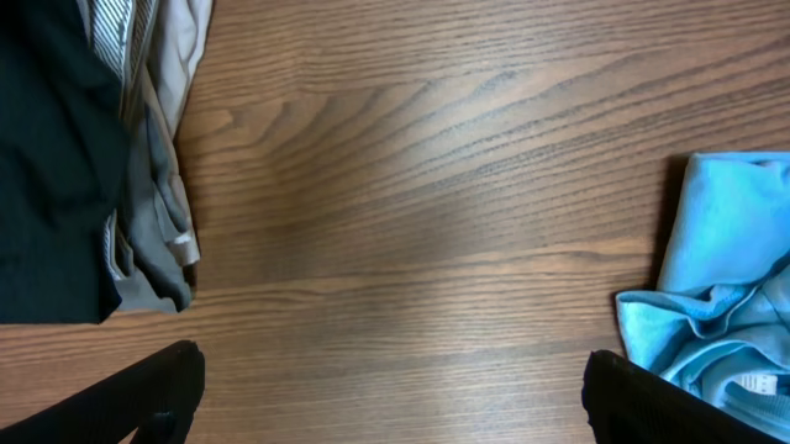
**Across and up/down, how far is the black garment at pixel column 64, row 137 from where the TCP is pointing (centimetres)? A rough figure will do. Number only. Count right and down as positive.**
[-13, -3]

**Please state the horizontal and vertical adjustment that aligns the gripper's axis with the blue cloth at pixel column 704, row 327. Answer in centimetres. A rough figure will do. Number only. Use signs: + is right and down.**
[+20, +10]

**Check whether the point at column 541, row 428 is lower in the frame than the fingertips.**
yes

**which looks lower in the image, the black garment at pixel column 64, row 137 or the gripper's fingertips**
the gripper's fingertips

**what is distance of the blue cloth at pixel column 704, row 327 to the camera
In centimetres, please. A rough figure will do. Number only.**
26

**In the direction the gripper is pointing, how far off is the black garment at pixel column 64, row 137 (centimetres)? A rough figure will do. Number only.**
8

